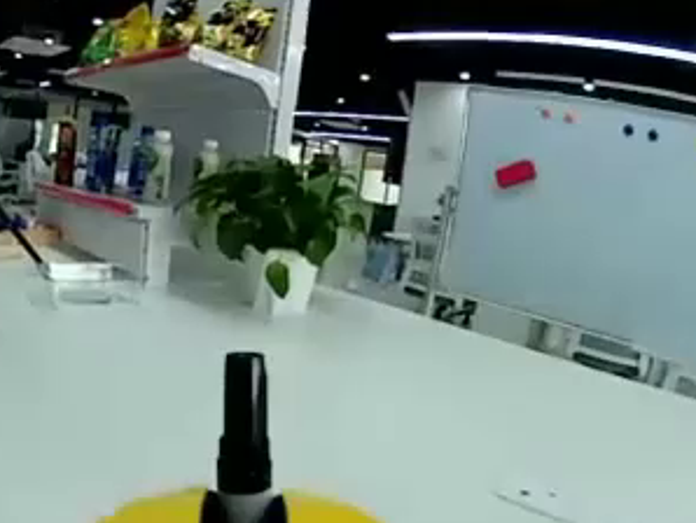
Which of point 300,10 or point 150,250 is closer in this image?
point 150,250

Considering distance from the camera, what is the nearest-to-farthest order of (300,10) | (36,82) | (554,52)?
1. (300,10)
2. (554,52)
3. (36,82)

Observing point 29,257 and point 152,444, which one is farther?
point 29,257

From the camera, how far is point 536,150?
1226mm

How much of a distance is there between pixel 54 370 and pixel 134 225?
0.539 metres

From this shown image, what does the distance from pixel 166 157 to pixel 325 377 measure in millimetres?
685

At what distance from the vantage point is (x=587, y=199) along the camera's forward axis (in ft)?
3.795

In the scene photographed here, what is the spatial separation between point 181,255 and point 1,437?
77.3 cm

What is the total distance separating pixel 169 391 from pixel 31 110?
20.123ft

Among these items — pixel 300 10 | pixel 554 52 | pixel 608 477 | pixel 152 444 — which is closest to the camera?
pixel 152 444

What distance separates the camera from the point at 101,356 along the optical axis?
0.587 m

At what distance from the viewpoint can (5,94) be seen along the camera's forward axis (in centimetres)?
472.4

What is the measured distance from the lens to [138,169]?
3.784ft

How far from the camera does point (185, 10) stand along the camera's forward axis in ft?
3.203

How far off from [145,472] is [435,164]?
5.060m

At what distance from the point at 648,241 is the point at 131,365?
3.810ft

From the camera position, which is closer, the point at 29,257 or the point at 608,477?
the point at 608,477

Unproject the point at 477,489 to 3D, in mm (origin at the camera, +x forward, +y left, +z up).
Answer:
(451, -140, -227)

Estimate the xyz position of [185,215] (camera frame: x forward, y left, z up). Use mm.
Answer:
(987, 337, 96)

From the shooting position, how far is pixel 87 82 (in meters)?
1.315

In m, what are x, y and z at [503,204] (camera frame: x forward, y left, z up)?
(1.288, -0.426, 0.151)

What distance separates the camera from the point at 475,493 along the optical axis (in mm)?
442

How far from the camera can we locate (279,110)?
1.192 meters
